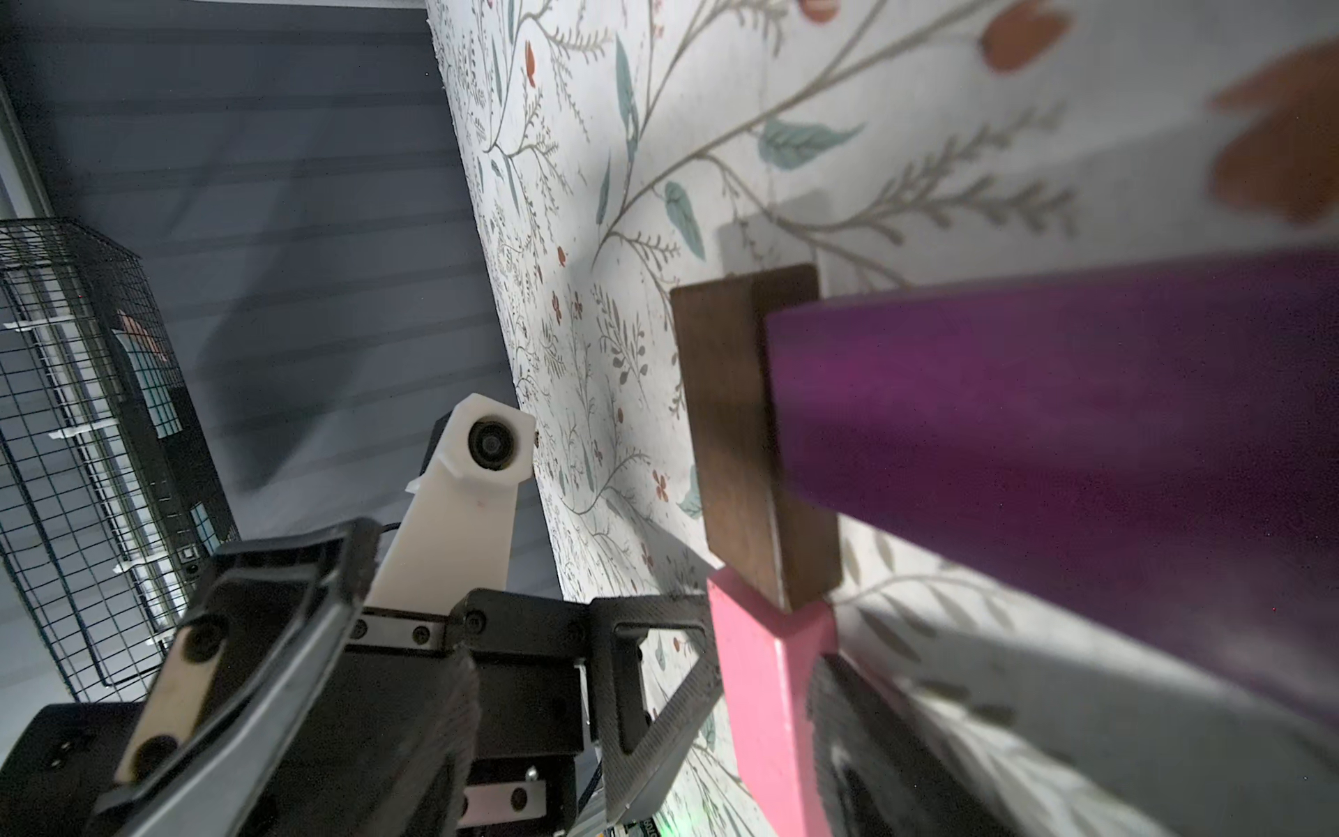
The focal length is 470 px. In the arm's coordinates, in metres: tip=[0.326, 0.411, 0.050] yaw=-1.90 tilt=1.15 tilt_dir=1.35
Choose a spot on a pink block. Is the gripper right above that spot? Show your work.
Pink block: pixel (769, 646)
Spot straight below the gripper: (802, 608)
Error right in the image ≈ 0.006 m (measured parallel to the ground, though from here the point appears left of the landing spot)
Error up in the image ≈ 0.004 m
Image right, in the arm's axes = (cos(yaw), sin(yaw)) = (cos(-1.90), sin(-1.90)) = (-0.323, -0.946)
Image up, in the arm's axes = (-sin(yaw), cos(yaw)) = (0.946, -0.323)
Move = error right * image right + error up * image up = 0.006 * (-0.323, -0.946) + 0.004 * (0.946, -0.323) = (0.002, -0.007) m
Target = tip + move = (0.326, 0.411) + (0.002, -0.007) = (0.328, 0.404) m
Distance to move = sqrt(0.002^2 + (-0.007)^2) = 0.007 m
Lined up (within 0.02 m)? 0.007 < 0.02, so yes
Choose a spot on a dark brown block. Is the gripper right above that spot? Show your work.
Dark brown block: pixel (774, 536)
Spot straight below the gripper: (802, 608)
Error right in the image ≈ 0.002 m
Error up in the image ≈ 0.030 m
Image right, in the arm's axes = (cos(yaw), sin(yaw)) = (cos(-1.90), sin(-1.90)) = (-0.323, -0.946)
Image up, in the arm's axes = (-sin(yaw), cos(yaw)) = (0.946, -0.323)
Move = error right * image right + error up * image up = 0.002 * (-0.323, -0.946) + 0.030 * (0.946, -0.323) = (0.028, -0.012) m
Target = tip + move = (0.326, 0.411) + (0.028, -0.012) = (0.354, 0.399) m
Distance to move = sqrt(0.028^2 + (-0.012)^2) = 0.030 m
Lined up (within 0.02 m)? 0.030 >= 0.02, so no
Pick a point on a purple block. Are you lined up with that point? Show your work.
Purple block: pixel (1085, 431)
Spot straight below the gripper: (802, 608)
Error right in the image ≈ 0.035 m
Error up in the image ≈ 0.072 m
Image right, in the arm's axes = (cos(yaw), sin(yaw)) = (cos(-1.90), sin(-1.90)) = (-0.323, -0.946)
Image up, in the arm's axes = (-sin(yaw), cos(yaw)) = (0.946, -0.323)
Move = error right * image right + error up * image up = 0.035 * (-0.323, -0.946) + 0.072 * (0.946, -0.323) = (0.057, -0.056) m
Target = tip + move = (0.326, 0.411) + (0.057, -0.056) = (0.383, 0.355) m
Distance to move = sqrt(0.057^2 + (-0.056)^2) = 0.080 m
Lined up (within 0.02 m)? 0.080 >= 0.02, so no
